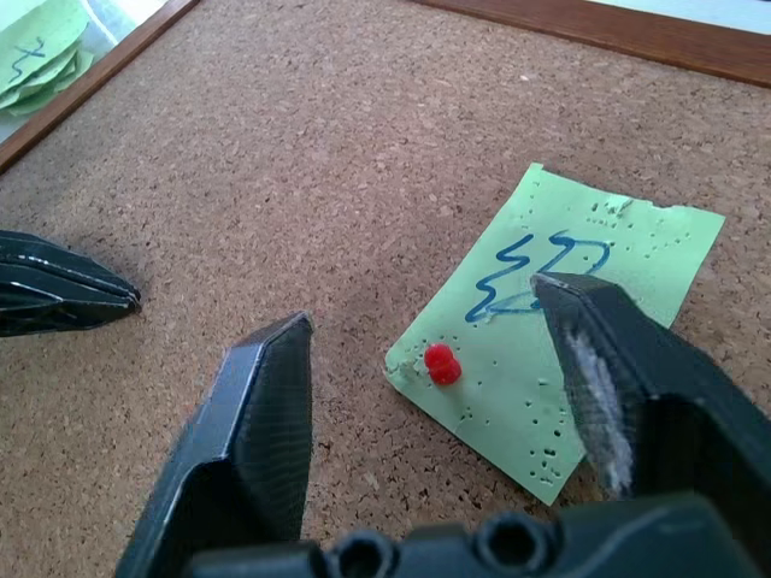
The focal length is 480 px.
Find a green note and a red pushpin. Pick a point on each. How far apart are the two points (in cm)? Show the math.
Green note: pixel (512, 363), depth ≈ 11.7 cm
Red pushpin: pixel (441, 364), depth ≈ 11.4 cm
Difference across the image ≈ 1.8 cm
Depth difference = 11.7 - 11.4 = 0.3 cm
Straight-line distance = √(difference across the image² + depth difference²) = √(1.8² + 0.3²) = 1.8 cm
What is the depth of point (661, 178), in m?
0.130
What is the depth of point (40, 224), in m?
0.197
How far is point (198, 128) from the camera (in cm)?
19.7
